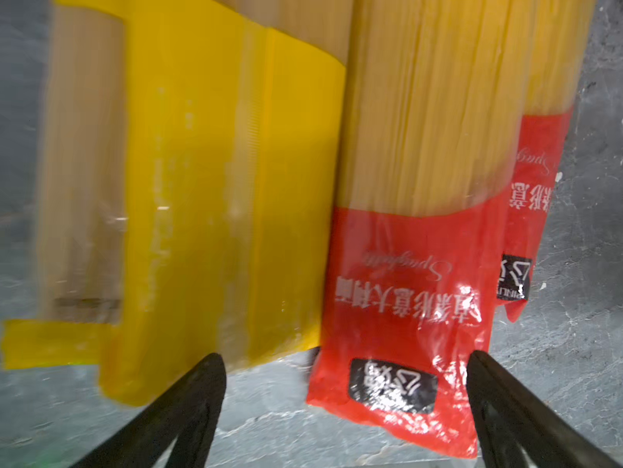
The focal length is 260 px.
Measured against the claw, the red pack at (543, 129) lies right.
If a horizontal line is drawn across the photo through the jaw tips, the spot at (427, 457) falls below it.
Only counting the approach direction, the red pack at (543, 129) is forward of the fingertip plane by 7 cm.
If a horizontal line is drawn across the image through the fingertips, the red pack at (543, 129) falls above it.
